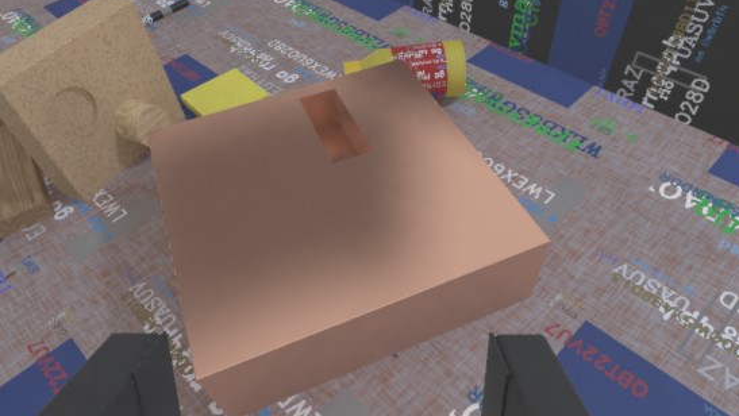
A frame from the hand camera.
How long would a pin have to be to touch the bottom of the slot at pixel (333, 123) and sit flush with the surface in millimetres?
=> About 29 millimetres
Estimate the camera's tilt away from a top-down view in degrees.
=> About 42°
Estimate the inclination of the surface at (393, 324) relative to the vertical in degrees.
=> About 0°
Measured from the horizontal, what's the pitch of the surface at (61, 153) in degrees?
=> About 90°
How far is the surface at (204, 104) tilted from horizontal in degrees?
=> About 1°
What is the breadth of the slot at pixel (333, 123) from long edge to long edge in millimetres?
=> About 26 millimetres
